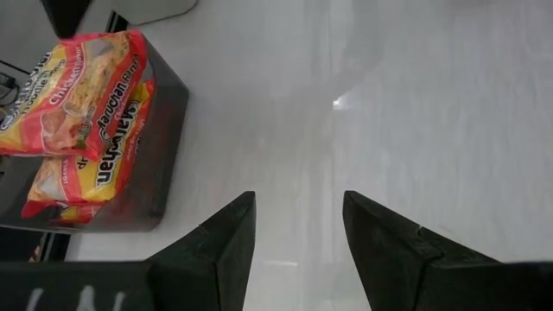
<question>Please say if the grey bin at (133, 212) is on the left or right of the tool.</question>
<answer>left</answer>
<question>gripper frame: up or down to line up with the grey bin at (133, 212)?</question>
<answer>down</answer>
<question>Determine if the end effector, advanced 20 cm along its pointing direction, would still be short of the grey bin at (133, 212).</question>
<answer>no</answer>
